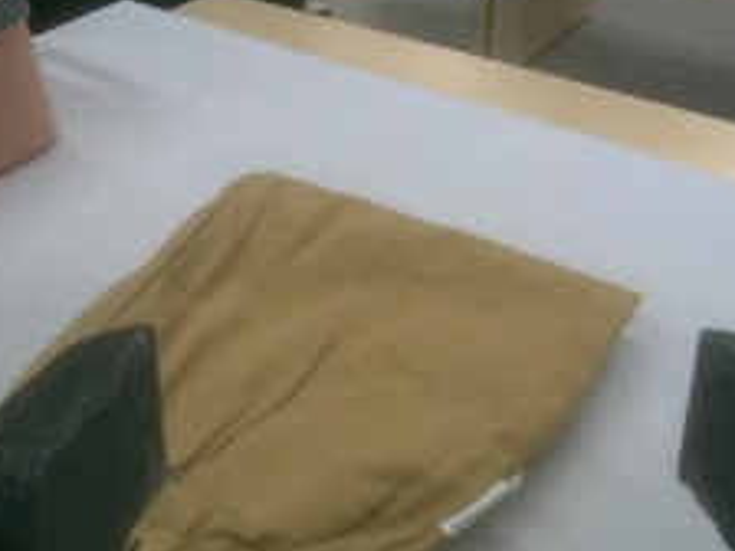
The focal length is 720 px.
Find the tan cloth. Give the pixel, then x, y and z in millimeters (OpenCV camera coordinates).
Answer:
(352, 368), at (-6, 35, 264)

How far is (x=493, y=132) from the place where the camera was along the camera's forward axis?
0.417 m

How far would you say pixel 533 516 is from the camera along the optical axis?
229mm

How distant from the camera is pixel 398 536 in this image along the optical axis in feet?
0.665

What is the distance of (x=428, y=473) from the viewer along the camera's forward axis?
0.212m

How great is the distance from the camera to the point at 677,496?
0.232 metres

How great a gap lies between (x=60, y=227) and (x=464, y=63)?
1.038 ft

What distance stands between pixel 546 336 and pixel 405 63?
0.339 metres

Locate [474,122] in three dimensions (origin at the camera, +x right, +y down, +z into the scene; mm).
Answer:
(63, -89, 427)

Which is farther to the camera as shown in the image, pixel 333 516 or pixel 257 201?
pixel 257 201

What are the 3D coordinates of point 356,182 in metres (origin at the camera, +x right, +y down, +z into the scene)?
(-0.006, -0.049, 0.384)

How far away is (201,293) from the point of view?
28.8 centimetres

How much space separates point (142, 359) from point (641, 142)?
41.1 centimetres

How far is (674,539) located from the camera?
0.220 m

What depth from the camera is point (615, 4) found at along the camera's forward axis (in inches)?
90.71

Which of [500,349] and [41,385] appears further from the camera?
[500,349]

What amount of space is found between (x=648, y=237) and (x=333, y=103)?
212 mm
